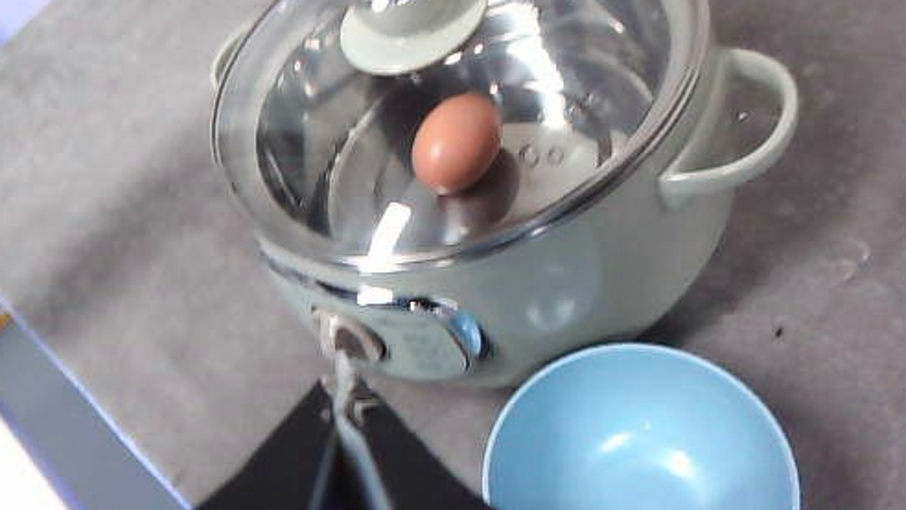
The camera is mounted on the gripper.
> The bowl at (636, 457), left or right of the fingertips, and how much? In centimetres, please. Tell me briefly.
About 13.5 centimeters right.
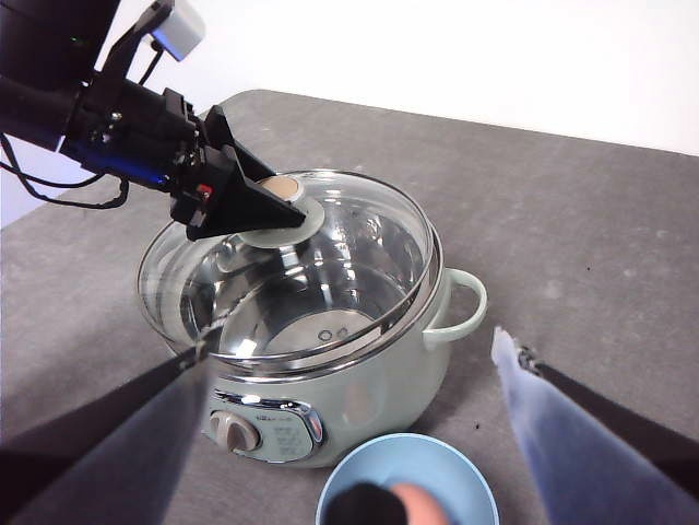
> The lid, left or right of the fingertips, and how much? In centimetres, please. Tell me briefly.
About 4.3 centimeters left.
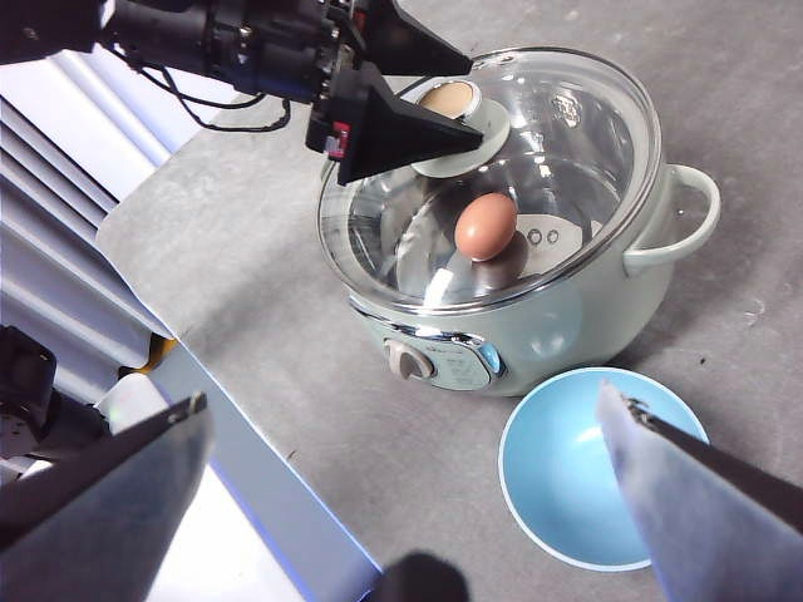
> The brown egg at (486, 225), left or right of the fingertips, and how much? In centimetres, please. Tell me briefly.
About 5.7 centimeters right.
